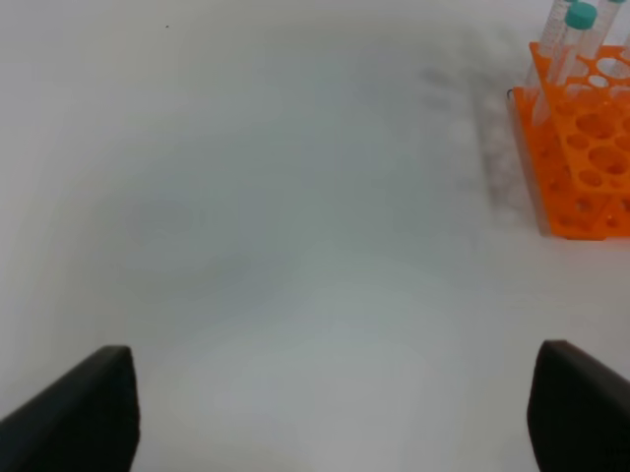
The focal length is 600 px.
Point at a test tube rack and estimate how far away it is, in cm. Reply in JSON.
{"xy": [576, 154], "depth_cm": 46.2}
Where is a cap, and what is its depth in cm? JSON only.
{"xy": [581, 17], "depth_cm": 47.0}
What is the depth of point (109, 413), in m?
0.092
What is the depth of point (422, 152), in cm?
53.8
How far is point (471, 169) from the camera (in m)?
0.528
